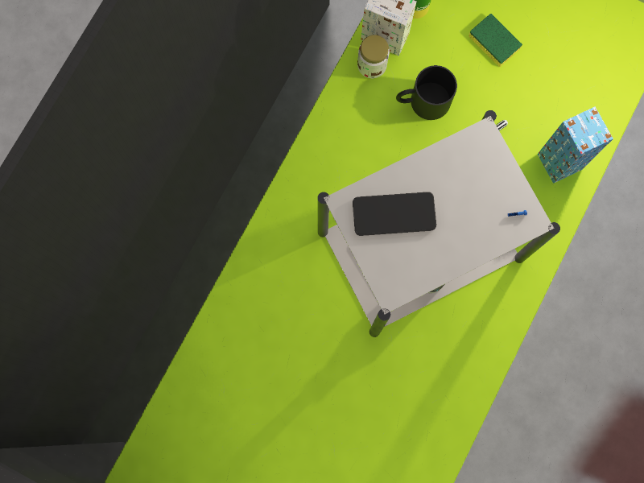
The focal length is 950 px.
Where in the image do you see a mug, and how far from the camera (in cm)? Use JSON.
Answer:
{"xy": [432, 91], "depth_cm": 204.1}

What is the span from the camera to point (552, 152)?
1.929 meters

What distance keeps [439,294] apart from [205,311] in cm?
48.1

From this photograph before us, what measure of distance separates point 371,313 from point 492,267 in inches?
10.57

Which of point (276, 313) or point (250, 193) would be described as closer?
point (276, 313)

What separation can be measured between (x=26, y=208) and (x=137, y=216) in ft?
1.981

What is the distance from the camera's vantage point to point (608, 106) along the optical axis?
2.040 meters

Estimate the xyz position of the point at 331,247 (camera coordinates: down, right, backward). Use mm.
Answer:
(13, 19, -1971)

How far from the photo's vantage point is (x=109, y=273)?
7.010ft

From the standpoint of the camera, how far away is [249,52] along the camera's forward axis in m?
2.351

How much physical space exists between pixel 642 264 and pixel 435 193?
1347 millimetres

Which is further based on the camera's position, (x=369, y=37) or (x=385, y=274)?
(x=369, y=37)

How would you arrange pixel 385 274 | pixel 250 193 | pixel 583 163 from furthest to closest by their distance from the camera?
pixel 250 193, pixel 583 163, pixel 385 274

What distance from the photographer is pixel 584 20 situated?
2078 millimetres

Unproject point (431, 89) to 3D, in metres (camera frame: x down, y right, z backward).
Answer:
(-0.326, 0.235, -2.042)

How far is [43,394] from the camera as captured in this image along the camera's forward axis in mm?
2121

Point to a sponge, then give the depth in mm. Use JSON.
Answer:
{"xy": [495, 40], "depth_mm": 2041}

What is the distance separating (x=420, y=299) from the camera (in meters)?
1.951

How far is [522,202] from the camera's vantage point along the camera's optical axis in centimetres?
169.2
